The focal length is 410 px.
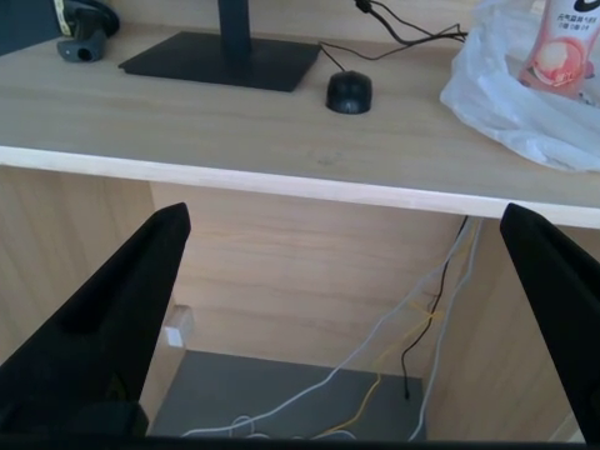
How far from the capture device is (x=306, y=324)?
1.108 metres

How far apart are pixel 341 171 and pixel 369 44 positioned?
446mm

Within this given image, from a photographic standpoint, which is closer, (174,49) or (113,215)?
(174,49)

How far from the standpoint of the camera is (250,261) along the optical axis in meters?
1.012

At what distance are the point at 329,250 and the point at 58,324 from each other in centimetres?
87.4

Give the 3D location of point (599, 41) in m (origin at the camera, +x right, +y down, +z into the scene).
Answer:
(0.371, -0.227, 0.488)

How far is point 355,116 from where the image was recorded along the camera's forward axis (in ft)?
1.403

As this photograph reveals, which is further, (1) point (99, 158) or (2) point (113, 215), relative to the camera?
(2) point (113, 215)

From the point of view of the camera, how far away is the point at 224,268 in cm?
103.9

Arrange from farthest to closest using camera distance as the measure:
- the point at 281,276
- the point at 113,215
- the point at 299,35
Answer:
the point at 281,276
the point at 113,215
the point at 299,35

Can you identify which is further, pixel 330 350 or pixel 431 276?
pixel 330 350

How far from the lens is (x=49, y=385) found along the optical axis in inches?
2.70

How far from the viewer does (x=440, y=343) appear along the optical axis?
101.0 centimetres

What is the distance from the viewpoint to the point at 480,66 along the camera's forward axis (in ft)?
1.258

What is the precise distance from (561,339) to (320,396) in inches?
44.12

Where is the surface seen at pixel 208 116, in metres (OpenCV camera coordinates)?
(-0.091, -0.107, 0.413)

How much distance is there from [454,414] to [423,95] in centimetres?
71.5

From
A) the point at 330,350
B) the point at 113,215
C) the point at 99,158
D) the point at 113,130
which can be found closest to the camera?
the point at 99,158

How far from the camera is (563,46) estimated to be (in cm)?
40.7

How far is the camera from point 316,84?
1.660 feet

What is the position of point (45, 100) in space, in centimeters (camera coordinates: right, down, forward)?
(-26.2, -12.8, 43.3)

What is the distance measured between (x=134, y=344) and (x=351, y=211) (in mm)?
802

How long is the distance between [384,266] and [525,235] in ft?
2.783
